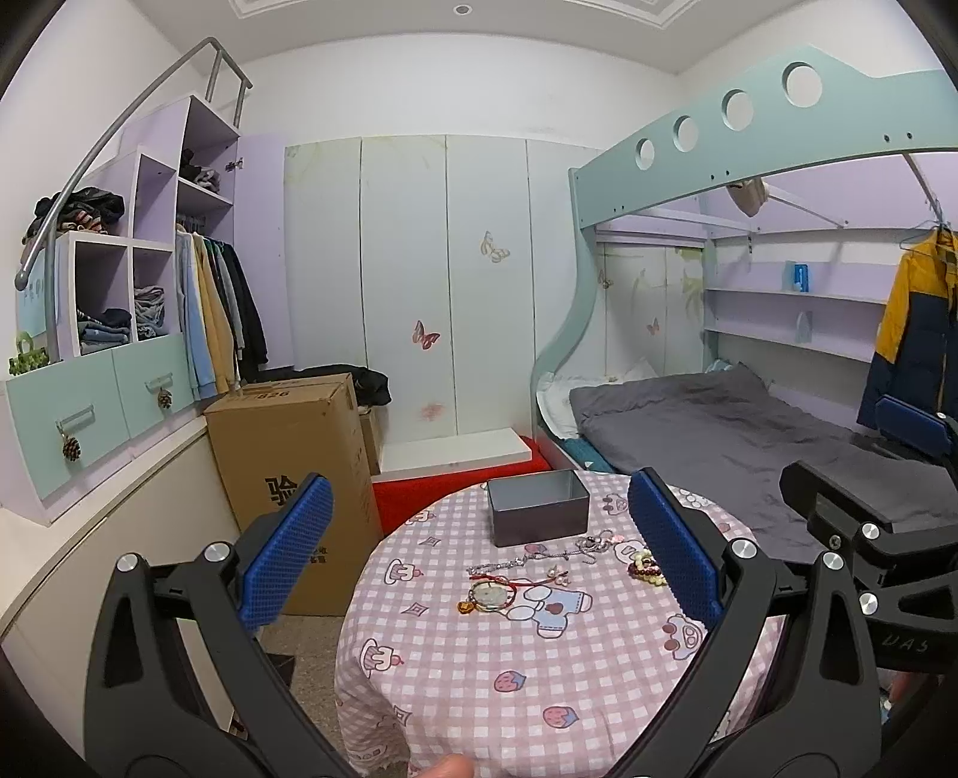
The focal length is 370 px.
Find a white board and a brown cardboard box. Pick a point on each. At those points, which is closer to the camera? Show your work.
White board: pixel (487, 179), depth ≈ 158.2 cm
Brown cardboard box: pixel (370, 422), depth ≈ 138.4 cm
Compare the depths: 138.4 < 158.2
Closer to the camera: brown cardboard box
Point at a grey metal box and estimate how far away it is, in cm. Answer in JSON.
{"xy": [540, 506], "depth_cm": 48.5}
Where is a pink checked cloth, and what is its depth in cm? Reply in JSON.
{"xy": [580, 674], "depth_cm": 26.3}
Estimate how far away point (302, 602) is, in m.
1.013
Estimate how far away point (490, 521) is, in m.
0.561
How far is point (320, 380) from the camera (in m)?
1.143
